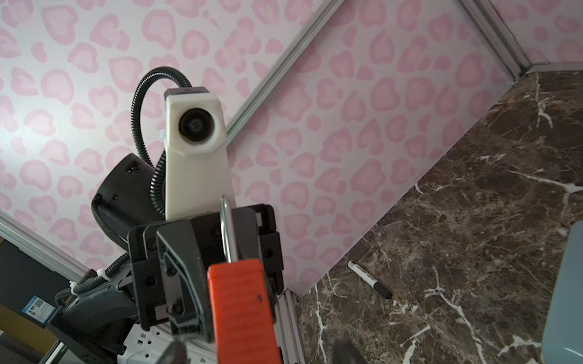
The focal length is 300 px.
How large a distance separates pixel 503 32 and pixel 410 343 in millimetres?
613

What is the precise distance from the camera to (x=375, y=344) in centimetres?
52.1

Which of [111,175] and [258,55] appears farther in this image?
[258,55]

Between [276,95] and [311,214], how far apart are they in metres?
0.290

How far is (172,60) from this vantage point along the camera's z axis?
0.618 m

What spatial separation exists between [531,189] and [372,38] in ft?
1.305

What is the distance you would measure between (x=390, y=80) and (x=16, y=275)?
1.057 m

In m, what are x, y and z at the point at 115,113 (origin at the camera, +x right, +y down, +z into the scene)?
(-0.397, -0.145, 0.625)

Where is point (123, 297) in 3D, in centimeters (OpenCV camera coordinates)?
(-19.4, 12.5, 31.8)

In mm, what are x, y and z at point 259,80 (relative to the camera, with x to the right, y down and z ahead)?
(-76, -210, 657)

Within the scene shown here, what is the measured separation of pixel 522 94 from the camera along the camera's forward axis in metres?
0.643

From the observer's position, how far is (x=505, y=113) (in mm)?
645

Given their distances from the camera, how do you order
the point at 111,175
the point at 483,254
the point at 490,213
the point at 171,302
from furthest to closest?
1. the point at 490,213
2. the point at 483,254
3. the point at 111,175
4. the point at 171,302

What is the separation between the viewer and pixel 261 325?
0.324 ft

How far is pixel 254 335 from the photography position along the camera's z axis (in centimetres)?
9.7

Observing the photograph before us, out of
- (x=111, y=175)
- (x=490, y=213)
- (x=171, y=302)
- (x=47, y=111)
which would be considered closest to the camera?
(x=171, y=302)

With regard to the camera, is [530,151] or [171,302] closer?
[171,302]

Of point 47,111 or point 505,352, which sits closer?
point 505,352

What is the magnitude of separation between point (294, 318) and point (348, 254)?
19.5 cm

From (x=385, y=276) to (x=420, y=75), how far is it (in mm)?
428

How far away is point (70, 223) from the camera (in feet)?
2.200

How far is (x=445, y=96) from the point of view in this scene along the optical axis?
73.6cm

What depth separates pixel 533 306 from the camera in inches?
15.72
